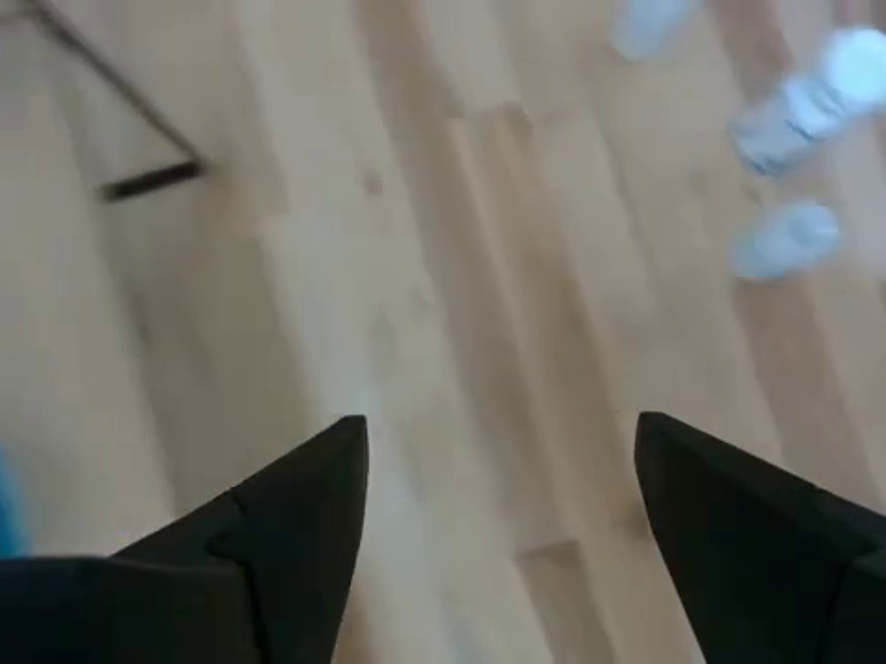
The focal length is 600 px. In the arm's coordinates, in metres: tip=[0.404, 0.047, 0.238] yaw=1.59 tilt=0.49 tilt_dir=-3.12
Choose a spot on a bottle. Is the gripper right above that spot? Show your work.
Bottle: at (857, 82)
Going straight down, the gripper lands at: (468, 431)
Offset right in the image ≈ 0.190 m
Offset up in the image ≈ 0.167 m
Image right, in the arm's axes = (cos(yaw), sin(yaw)) = (cos(1.59), sin(1.59)) = (-0.019, 1.000)
Image up, in the arm's axes = (-sin(yaw), cos(yaw)) = (-1.000, -0.019)
Move = offset right × image right + offset up × image up = 0.190 × (-0.019, 1.000) + 0.167 × (-1.000, -0.019) = (-0.171, 0.187) m
Goal = tip + move = (0.404, 0.047) + (-0.171, 0.187) = (0.233, 0.234) m
Distance to move = √((-0.171)² + 0.187²) = 0.253 m
Lined up (within 0.02 m)? 0.253 ≥ 0.02, so no
